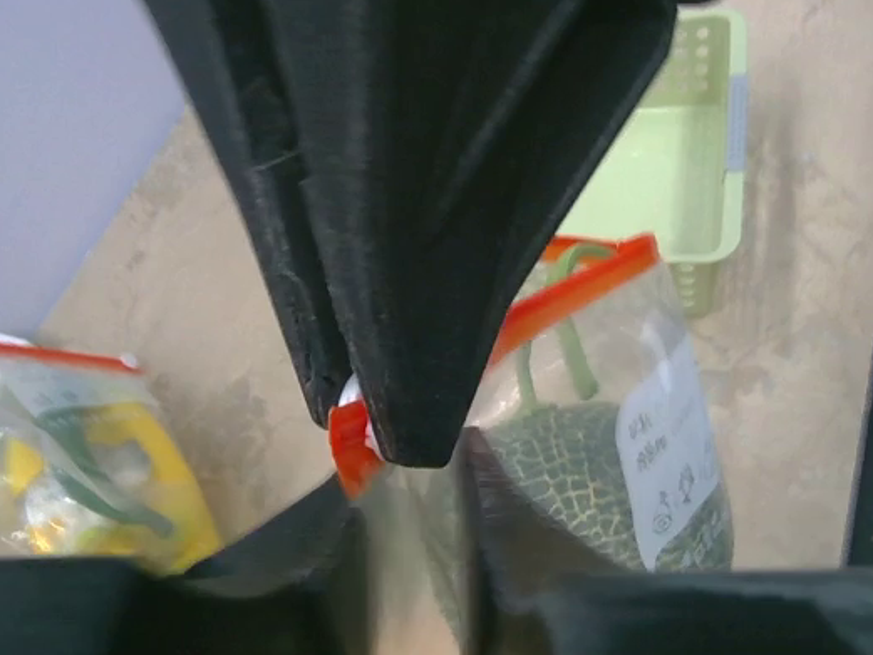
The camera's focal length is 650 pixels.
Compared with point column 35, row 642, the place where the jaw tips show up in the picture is higher.
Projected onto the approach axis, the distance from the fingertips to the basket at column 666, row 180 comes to 340 mm.
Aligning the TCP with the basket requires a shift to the right.
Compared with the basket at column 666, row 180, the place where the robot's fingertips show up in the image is lower.
